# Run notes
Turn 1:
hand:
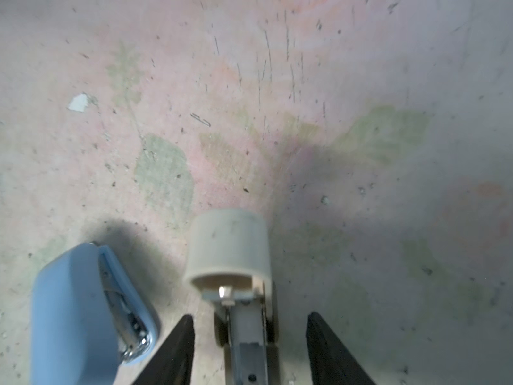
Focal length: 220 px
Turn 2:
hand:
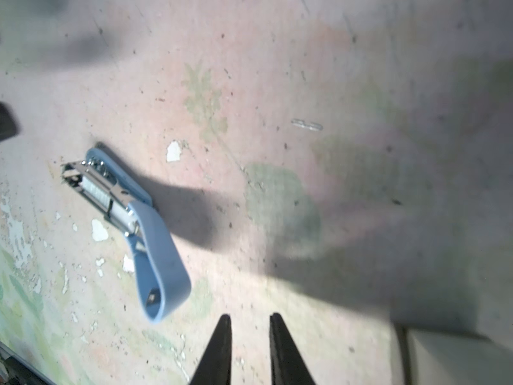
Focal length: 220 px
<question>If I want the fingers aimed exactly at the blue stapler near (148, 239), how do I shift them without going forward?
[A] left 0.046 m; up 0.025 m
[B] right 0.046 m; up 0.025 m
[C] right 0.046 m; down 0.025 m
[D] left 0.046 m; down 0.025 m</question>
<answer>A</answer>
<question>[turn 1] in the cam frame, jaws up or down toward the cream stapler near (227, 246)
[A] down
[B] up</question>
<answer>B</answer>
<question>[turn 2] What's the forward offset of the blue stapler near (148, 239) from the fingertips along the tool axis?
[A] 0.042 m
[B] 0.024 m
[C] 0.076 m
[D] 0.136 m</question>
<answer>B</answer>
